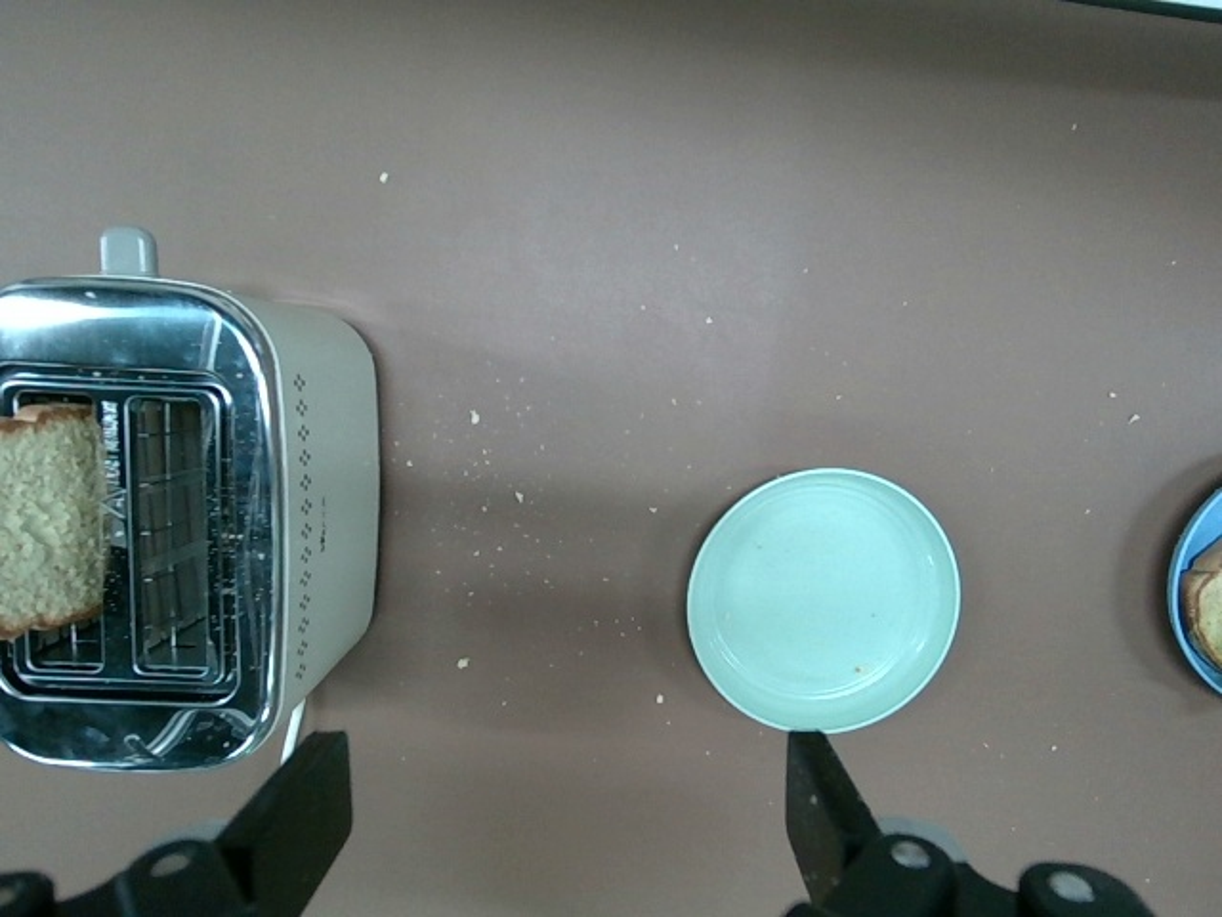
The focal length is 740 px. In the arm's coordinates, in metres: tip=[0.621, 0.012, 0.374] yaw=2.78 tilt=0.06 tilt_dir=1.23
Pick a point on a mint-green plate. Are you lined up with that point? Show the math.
Mint-green plate: at (821, 602)
Spot straight below the gripper: (602, 474)
Gap right in the picture ≈ 0.162 m
Gap up in the picture ≈ -0.099 m
Picture right, in the arm's axes = (cos(yaw), sin(yaw)) = (cos(2.78), sin(2.78)) = (-0.935, 0.354)
Picture up, in the arm's axes = (-sin(yaw), cos(yaw)) = (-0.354, -0.935)
Move = gap right × picture right + gap up × picture up = 0.162 × (-0.935, 0.354) + (-0.099) × (-0.354, -0.935) = (-0.116, 0.150) m
Target = tip + move = (0.621, 0.012) + (-0.116, 0.150) = (0.505, 0.162) m
Distance to move = √((-0.116)² + 0.150²) = 0.190 m
Lined up (within 0.02 m)? 0.190 ≥ 0.02, so no
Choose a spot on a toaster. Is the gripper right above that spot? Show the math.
Toaster: at (182, 518)
Spot straight below the gripper: (602, 474)
Gap right in the picture ≈ -0.214 m
Gap up in the picture ≈ 0.008 m, ignoring height (the point only appears below the landing spot because of the viewpoint)
Picture right, in the arm's axes = (cos(yaw), sin(yaw)) = (cos(2.78), sin(2.78)) = (-0.935, 0.354)
Picture up, in the arm's axes = (-sin(yaw), cos(yaw)) = (-0.354, -0.935)
Move = gap right × picture right + gap up × picture up = -0.214 × (-0.935, 0.354) + 0.008 × (-0.354, -0.935) = (0.197, -0.083) m
Target = tip + move = (0.621, 0.012) + (0.197, -0.083) = (0.818, -0.071) m
Distance to move = √(0.197² + (-0.083)²) = 0.214 m
Lined up (within 0.02 m)? 0.214 ≥ 0.02, so no
